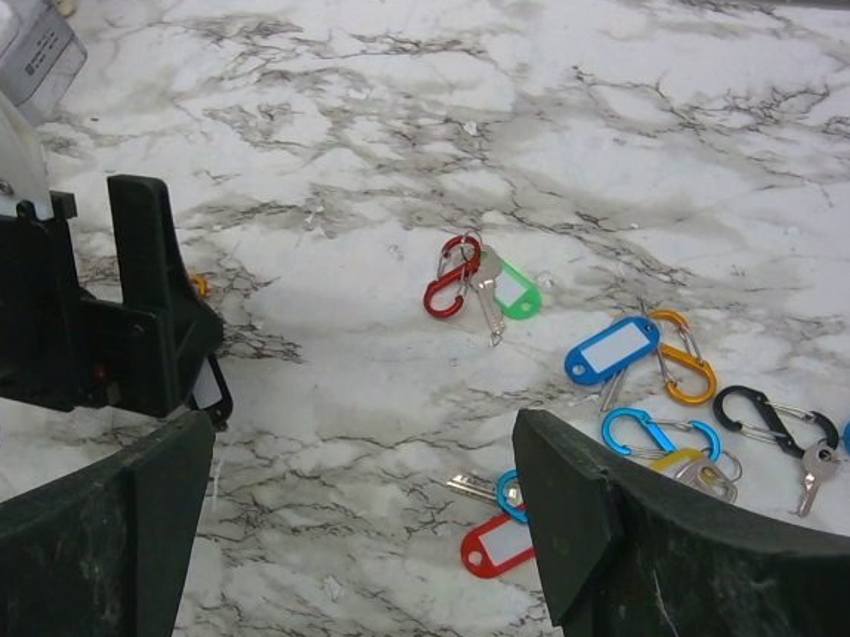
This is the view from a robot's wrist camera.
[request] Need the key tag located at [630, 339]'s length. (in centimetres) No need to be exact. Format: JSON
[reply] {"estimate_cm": 5}
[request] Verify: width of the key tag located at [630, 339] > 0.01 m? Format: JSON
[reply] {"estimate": true}
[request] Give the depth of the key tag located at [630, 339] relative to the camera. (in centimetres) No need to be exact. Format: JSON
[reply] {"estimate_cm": 28}
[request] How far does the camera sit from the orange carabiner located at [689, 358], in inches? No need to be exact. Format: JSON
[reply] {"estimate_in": 11}
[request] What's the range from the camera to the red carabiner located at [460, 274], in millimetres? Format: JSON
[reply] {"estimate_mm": 316}
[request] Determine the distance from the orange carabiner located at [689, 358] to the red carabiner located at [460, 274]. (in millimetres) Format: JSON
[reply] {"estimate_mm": 121}
